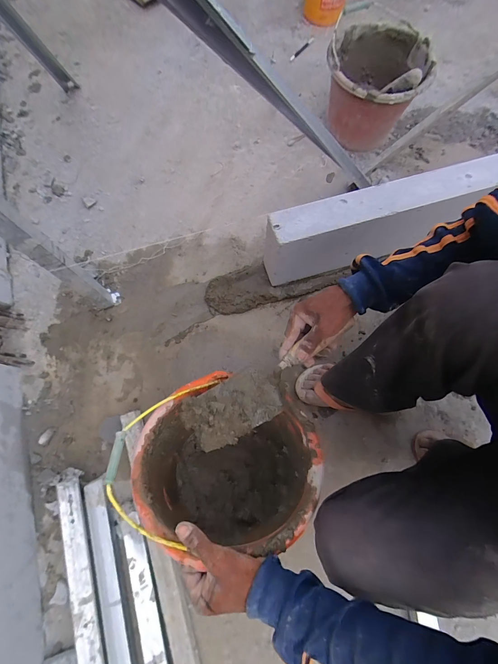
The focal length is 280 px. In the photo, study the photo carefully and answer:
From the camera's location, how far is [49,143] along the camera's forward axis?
3.001 feet

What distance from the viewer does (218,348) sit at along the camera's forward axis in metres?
0.718

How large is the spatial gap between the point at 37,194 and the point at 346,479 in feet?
3.764

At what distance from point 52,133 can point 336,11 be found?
117.7 cm

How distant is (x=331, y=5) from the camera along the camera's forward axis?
106.7cm

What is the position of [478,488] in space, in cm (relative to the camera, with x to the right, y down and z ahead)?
(29.2, 20.0, 36.2)

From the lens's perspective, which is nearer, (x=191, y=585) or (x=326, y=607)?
(x=326, y=607)

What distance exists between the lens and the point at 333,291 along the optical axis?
402 mm

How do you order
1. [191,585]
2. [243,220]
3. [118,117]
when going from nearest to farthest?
[191,585] → [243,220] → [118,117]

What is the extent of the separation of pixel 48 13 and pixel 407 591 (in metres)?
1.901

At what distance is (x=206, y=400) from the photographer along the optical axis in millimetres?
418

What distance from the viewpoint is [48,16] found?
1.059 metres

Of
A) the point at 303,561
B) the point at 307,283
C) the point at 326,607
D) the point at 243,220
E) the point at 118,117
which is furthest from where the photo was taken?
the point at 118,117

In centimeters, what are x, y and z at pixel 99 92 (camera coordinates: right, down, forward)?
(-51.7, -82.5, 97.9)

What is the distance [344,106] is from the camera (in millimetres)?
745

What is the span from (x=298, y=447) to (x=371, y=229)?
470mm

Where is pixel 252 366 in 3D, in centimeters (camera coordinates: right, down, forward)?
(1.0, 8.5, 70.8)

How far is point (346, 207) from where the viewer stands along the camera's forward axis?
1.903 feet

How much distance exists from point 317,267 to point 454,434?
513 millimetres

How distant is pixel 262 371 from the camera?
704mm

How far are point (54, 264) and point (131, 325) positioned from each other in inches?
9.43

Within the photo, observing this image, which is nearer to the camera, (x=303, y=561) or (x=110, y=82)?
(x=303, y=561)

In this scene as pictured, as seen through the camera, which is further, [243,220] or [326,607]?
[243,220]
